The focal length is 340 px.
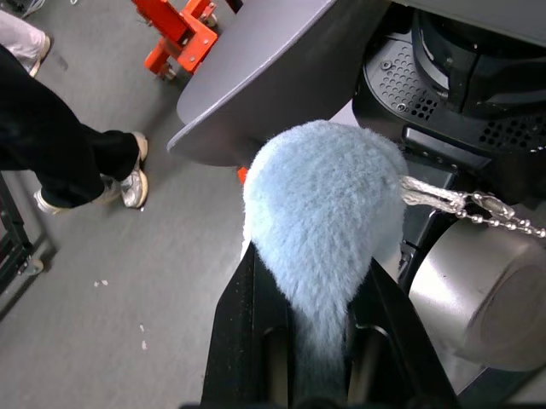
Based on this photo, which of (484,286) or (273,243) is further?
(484,286)

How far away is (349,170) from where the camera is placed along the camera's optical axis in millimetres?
72

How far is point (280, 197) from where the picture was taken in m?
0.072

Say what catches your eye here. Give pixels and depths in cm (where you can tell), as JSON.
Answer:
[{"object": "bead chain", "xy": [465, 205]}, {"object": "pale blue fluffy charm", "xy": [320, 221], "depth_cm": 6.8}]

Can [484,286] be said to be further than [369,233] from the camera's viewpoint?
Yes

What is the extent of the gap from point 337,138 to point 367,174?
1.1 cm

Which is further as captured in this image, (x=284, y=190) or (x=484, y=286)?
(x=484, y=286)

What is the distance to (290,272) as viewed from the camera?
6.8 centimetres

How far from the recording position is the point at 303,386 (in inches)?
2.64

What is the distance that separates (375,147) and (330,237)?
26 mm

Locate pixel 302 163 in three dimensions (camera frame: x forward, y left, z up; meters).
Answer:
(0.073, -0.007, 0.009)

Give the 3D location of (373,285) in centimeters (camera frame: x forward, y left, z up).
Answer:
(7.0, -2.2, -1.7)

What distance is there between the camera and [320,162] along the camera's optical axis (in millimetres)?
73

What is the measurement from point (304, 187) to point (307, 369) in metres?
0.037

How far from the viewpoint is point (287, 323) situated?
0.061 meters

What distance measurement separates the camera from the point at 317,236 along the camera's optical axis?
0.221ft

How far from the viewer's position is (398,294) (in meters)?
0.068
